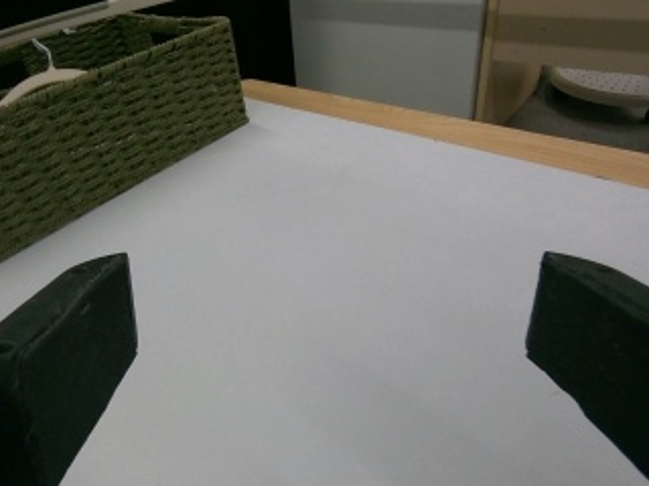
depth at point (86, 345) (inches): 3
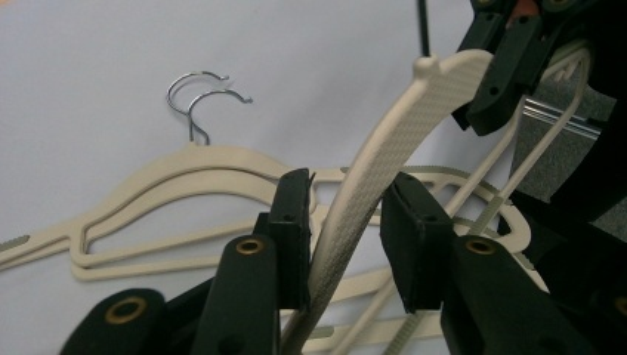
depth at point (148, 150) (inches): 10
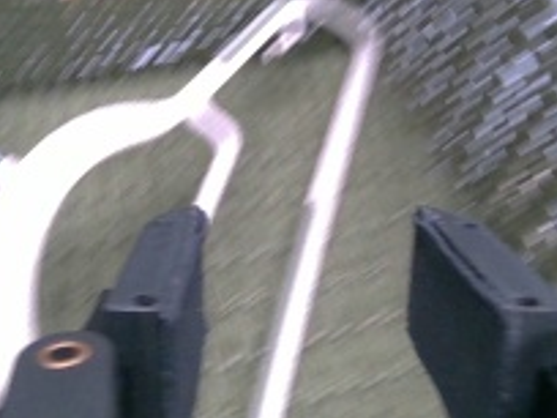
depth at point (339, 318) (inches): 10
